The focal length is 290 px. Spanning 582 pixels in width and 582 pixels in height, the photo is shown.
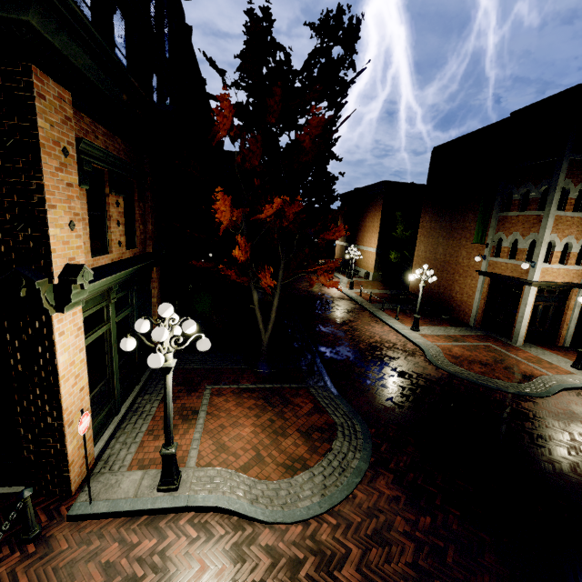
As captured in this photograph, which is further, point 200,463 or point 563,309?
point 563,309

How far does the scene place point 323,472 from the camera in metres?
6.43

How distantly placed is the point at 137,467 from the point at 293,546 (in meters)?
3.53

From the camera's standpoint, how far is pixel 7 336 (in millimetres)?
4613

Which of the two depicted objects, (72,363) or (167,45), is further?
(167,45)

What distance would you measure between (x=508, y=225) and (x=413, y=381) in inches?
443

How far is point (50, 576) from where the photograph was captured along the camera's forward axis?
429 centimetres

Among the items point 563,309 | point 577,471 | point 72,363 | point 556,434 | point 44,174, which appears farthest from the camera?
point 563,309

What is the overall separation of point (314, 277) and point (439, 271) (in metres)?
15.2

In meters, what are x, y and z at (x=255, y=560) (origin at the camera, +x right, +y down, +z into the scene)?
(-0.56, 4.35, 4.69)

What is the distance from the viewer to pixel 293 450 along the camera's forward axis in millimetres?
7020

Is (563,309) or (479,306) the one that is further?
(479,306)

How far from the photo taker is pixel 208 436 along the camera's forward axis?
23.5ft

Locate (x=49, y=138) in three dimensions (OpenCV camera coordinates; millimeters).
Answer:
(-3562, -2247, 4293)

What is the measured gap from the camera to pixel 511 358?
13.3 m

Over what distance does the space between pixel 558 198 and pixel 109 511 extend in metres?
19.5

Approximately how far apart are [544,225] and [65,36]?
18.1m

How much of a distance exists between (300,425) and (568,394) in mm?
10358

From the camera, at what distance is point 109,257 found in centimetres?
688

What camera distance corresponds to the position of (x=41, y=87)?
409 cm

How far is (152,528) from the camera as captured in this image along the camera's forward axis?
506 cm

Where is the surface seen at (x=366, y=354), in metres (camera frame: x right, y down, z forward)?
(3.38, 2.81, 12.94)

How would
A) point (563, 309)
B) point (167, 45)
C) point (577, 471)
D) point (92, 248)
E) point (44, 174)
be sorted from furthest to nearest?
point (563, 309), point (167, 45), point (577, 471), point (92, 248), point (44, 174)
